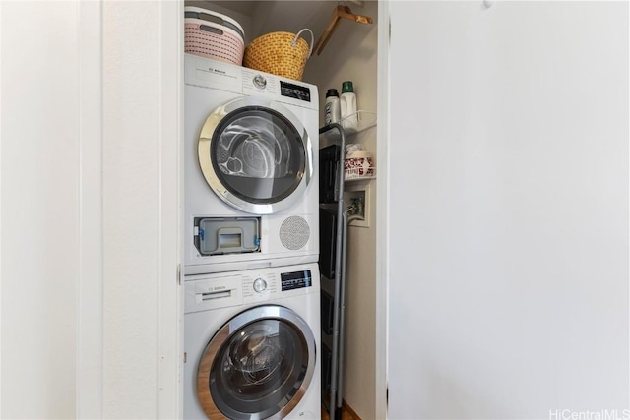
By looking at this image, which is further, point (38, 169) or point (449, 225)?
point (449, 225)

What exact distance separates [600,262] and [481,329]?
268 mm

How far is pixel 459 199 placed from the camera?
67 cm

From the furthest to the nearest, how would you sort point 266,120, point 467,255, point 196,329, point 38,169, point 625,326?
point 266,120 → point 196,329 → point 467,255 → point 38,169 → point 625,326

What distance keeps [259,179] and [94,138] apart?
24.5 inches

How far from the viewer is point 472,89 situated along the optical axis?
0.65 meters

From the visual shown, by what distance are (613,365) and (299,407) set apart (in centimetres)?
113

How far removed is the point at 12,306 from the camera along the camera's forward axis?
0.51m

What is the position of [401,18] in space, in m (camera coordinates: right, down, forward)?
(0.28, -0.62, 0.87)

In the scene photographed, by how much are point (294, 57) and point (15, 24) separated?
945 mm

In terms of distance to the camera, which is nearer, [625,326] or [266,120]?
[625,326]

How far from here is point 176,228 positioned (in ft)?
1.99

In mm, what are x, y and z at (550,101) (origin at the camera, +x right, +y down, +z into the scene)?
(439, -202, 503)

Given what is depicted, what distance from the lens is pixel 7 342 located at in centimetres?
51

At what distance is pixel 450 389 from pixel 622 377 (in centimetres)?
35

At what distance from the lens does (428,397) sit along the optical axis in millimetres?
745

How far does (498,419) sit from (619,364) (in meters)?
0.27

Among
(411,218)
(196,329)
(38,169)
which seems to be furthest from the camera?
(196,329)

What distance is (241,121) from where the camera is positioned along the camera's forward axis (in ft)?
3.62

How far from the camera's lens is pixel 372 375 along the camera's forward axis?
1.25 meters

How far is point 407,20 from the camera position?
848mm

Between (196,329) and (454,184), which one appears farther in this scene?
(196,329)

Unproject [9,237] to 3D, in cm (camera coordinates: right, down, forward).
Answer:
(-57, 5, 50)
